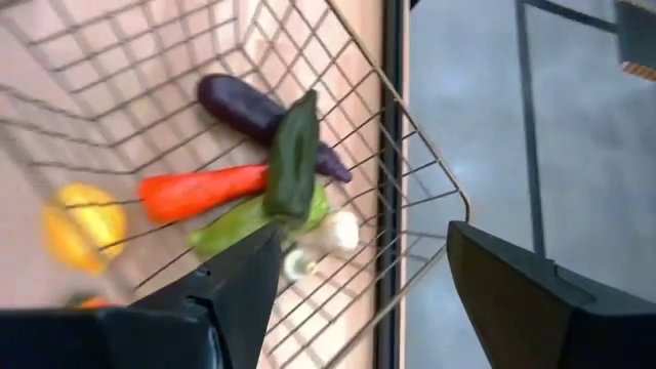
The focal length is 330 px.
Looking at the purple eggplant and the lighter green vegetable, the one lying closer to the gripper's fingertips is the lighter green vegetable.
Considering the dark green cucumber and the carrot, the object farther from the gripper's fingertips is the carrot.
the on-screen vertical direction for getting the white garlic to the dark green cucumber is up
